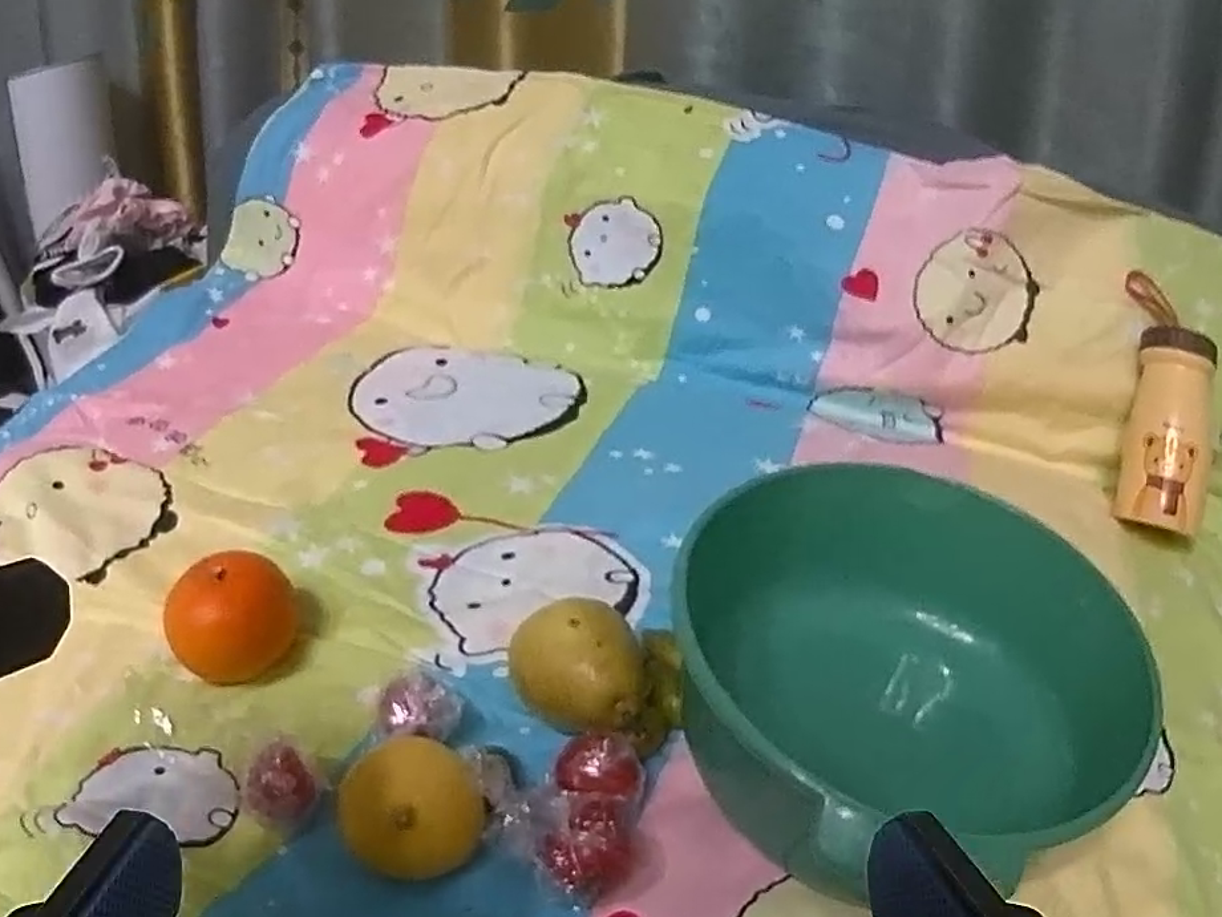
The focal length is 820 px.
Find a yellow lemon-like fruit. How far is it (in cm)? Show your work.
Position in the image: (411, 808)
Opposite edges: (340, 781), (485, 834)
Apparent size = √((485 − 340)² + (834 − 781)²) = 154 px
True size ≈ 5.4 cm
Depth = focal length × true size / apparent size = 820 × 5.4 / 154 = 28.8 cm
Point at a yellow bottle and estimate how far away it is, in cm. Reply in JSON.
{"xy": [1165, 432], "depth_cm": 41.6}
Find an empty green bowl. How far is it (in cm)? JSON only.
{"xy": [919, 669], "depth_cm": 36.1}
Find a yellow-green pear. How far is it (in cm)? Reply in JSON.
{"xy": [577, 662], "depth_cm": 31.5}
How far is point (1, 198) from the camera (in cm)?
122.3
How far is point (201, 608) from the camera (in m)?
0.348
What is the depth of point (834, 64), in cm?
79.7
